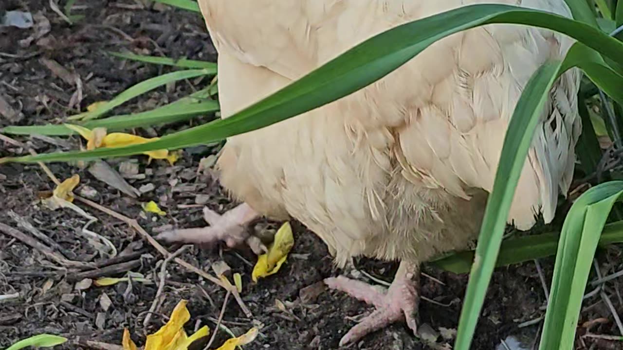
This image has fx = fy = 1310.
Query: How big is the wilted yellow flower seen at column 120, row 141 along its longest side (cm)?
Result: ~9.0 cm.
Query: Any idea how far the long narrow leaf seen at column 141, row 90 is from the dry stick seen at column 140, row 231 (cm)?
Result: ~12.1 cm.
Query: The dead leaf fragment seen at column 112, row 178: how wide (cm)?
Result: ~1.3 cm.
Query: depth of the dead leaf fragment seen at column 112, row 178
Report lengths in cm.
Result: ~100.2 cm.
